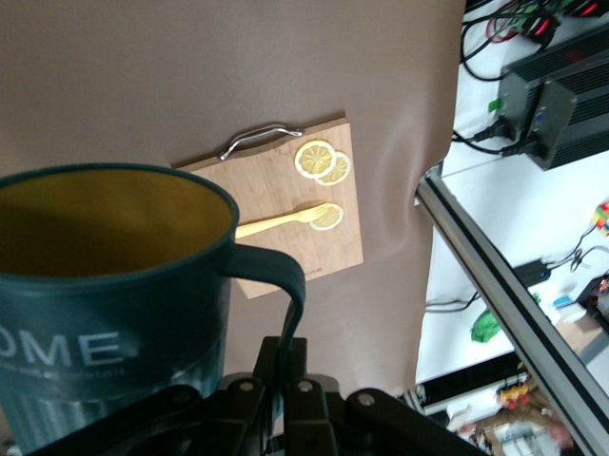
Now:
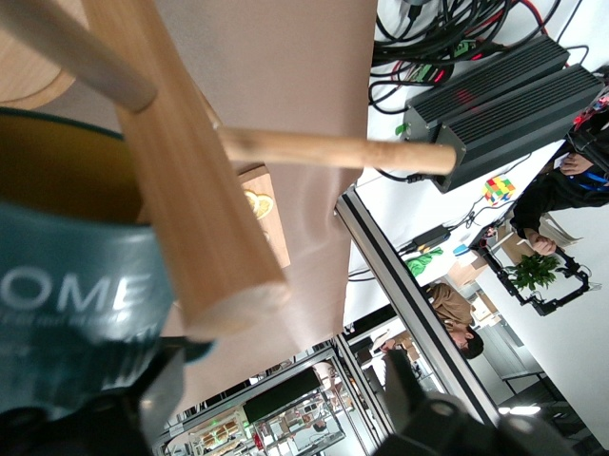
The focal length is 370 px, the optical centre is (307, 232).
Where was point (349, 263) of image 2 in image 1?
[428, 285]
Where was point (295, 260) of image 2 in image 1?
[368, 262]
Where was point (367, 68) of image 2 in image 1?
[461, 9]
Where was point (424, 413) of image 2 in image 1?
on the gripper
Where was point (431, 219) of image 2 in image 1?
[527, 248]
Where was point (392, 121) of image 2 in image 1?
[485, 92]
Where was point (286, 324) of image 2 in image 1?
[352, 356]
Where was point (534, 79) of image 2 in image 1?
out of view
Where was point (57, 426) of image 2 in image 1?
on the gripper
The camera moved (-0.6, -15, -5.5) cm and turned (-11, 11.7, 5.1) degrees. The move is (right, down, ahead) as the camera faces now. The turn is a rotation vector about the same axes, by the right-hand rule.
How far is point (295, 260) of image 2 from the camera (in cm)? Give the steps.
Match in image 1: (368, 262)
Lens distortion: small
With the camera's turn undone = (368, 262) rotated by (11, -11.7, -5.1) degrees = (291, 189)
Shift in y = 189 − 260 = -71 px
Pixels from centre = 189 − 232 = -43 px
Depth = (focal length × move down − pixels from centre × move ahead) ÷ shift = (370 × (-15) − (-43) × (-5.5)) ÷ (-71) = (-5550 − 236.5) ÷ (-71) = -5786.5 ÷ (-71) = 81.5 cm
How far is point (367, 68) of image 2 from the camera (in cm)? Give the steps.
Match in image 1: (461, 9)
Lens distortion: small
With the camera's turn undone = (461, 9) rotated by (11, -11.7, -5.1) degrees = (369, -95)
Shift in y = -95 − 68 = -163 px
Pixels from centre = -95 − 232 = -327 px
Depth = (focal length × move down − pixels from centre × move ahead) ÷ shift = (370 × (-15) − (-327) × (-5.5)) ÷ (-163) = (-5550 − 1798.5) ÷ (-163) = -7348.5 ÷ (-163) = 45.1 cm
